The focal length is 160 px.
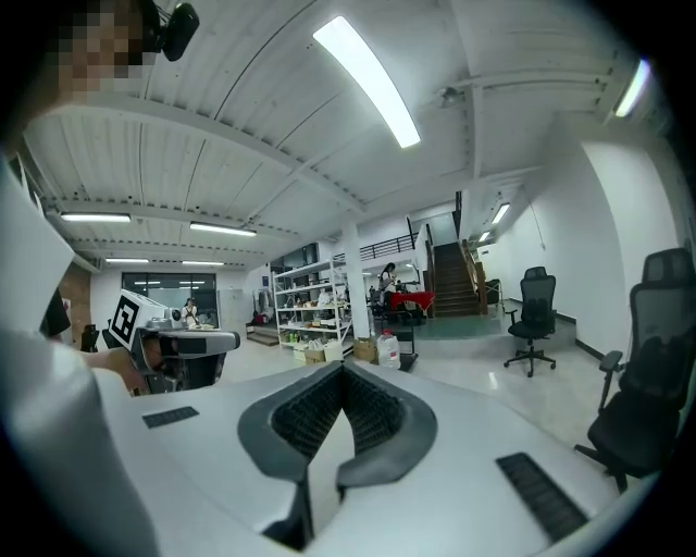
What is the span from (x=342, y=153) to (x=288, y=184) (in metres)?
0.902

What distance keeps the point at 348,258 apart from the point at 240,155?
2.396m

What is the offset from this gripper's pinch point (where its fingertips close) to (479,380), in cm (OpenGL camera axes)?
(155.2, -107.3, -128.7)

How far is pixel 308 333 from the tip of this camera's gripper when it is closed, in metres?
4.017

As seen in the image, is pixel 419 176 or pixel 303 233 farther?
pixel 303 233

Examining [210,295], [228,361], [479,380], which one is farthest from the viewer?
[210,295]

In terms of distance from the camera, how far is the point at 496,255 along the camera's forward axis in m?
4.340

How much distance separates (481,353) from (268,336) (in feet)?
17.528

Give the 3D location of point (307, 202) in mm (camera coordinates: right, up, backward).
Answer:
(-655, 1406, -2711)

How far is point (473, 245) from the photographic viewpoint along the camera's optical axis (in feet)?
16.343

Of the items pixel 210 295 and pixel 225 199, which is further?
pixel 210 295

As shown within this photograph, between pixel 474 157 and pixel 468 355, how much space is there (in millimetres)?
2769

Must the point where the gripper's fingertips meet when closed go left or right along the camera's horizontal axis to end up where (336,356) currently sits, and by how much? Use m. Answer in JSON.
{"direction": "left", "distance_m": 0.115}

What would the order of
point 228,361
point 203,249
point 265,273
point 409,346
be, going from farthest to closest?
point 265,273 → point 203,249 → point 228,361 → point 409,346

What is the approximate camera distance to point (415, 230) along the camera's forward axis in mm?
8228

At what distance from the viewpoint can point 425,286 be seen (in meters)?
4.118

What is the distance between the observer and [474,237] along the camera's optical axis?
193.57 inches

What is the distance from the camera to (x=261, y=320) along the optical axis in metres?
6.129

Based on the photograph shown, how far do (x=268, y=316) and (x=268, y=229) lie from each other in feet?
13.664

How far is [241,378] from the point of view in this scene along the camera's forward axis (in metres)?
2.278

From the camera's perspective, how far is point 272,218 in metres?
3.028

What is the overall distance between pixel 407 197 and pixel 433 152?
0.900 metres

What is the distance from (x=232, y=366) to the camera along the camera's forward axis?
2787mm

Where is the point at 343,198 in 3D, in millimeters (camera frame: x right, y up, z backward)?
(-16, 1311, -2411)

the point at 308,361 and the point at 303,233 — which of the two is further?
the point at 303,233

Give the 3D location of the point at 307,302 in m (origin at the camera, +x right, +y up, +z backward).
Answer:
(-0.764, -0.437, -3.334)

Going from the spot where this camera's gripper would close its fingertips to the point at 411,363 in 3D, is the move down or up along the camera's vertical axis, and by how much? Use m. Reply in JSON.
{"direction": "down", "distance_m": 1.029}
